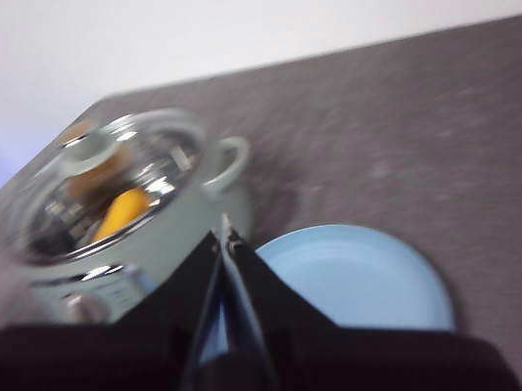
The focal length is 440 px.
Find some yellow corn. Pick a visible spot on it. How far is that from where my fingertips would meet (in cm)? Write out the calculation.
Where the fingertips would meet: pixel (222, 239), depth ≈ 13.4 cm
Yellow corn: pixel (122, 210), depth ≈ 49.6 cm
Forward = object depth - fingertip depth = 49.6 - 13.4 = 36.2 cm
Right of the fingertips ≈ -11.3 cm
Down from the fingertips ≈ 3.7 cm
Total distance = √(forward² + right² + down²) = √(36.2² + (-11.3)² + 3.7²) = 38.1 cm
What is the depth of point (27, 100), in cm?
123.7
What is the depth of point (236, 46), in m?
0.88
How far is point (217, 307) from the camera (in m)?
0.11
